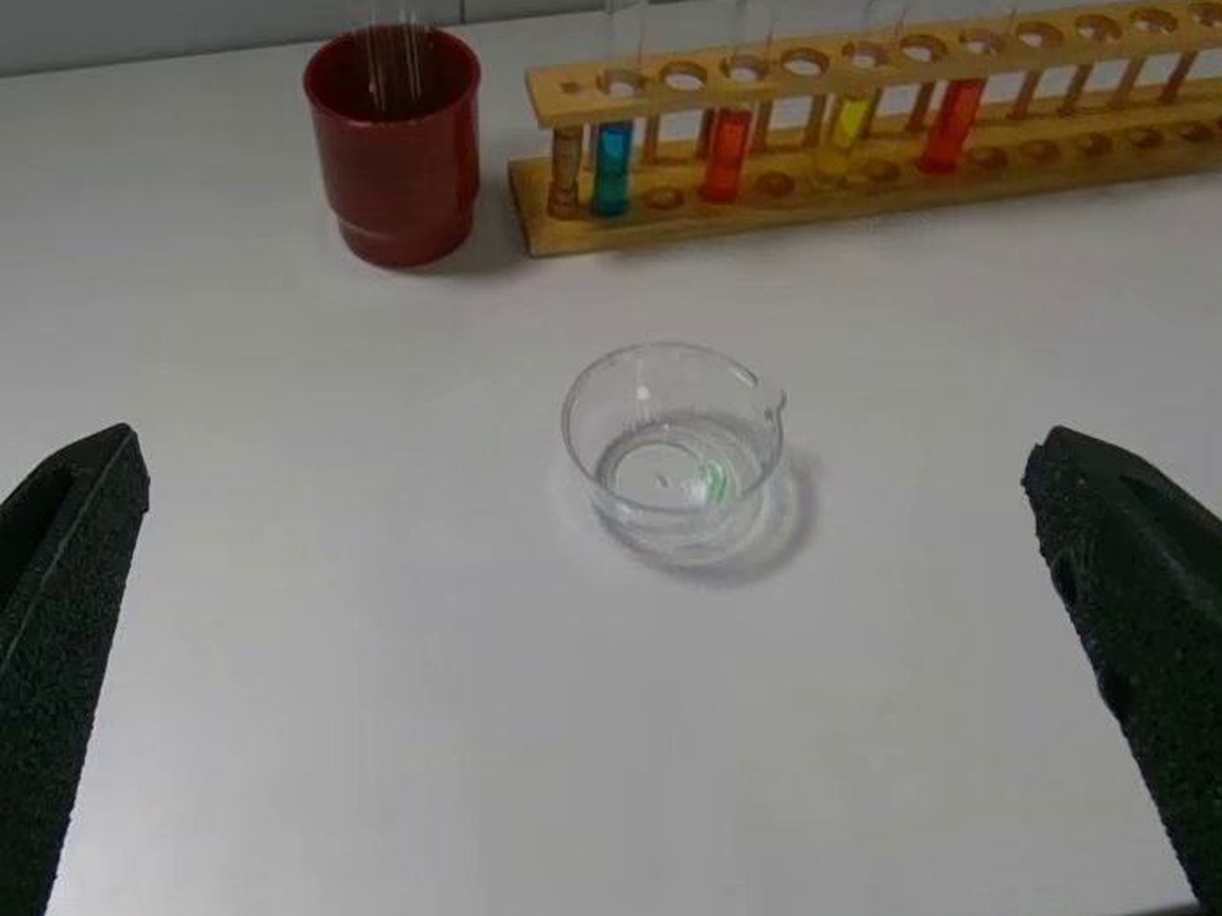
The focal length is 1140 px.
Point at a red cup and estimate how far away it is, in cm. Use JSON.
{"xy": [395, 71], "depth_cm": 54.9}
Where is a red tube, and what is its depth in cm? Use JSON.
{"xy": [961, 101], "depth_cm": 54.4}
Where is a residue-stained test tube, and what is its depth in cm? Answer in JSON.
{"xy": [725, 119], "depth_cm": 53.2}
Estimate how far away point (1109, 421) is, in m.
0.49
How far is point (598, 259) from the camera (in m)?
0.56
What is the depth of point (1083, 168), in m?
0.58
